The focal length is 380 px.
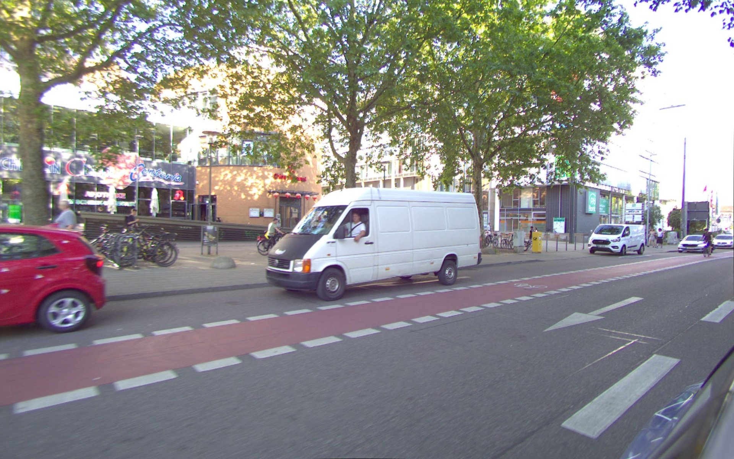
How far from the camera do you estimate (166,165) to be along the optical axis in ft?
121

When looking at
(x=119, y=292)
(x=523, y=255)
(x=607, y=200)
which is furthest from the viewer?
(x=607, y=200)

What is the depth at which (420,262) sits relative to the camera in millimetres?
9798

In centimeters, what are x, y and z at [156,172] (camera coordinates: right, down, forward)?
(-1965, -483, 3637)

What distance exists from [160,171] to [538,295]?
121 ft

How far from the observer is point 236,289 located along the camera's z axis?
897cm

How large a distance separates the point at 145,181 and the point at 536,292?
36.7 meters

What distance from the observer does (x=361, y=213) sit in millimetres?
9172

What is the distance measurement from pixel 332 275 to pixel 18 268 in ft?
16.3

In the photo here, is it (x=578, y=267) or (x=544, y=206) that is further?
(x=544, y=206)

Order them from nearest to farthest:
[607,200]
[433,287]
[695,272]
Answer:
[433,287] < [695,272] < [607,200]

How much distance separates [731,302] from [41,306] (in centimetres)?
1267

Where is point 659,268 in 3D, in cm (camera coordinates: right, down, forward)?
(1170, 165, 1492)

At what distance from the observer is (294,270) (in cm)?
791

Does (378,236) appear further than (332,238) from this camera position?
Yes

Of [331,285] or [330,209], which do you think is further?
[330,209]

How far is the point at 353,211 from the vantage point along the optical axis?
953 centimetres

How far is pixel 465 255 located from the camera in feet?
36.1

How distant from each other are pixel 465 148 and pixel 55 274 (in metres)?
28.7

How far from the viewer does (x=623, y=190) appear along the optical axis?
5552 cm

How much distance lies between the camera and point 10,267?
500 centimetres

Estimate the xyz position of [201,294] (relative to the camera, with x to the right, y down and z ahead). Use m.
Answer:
(-3.57, 1.48, 8.43)

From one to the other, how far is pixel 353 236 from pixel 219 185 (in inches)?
1274
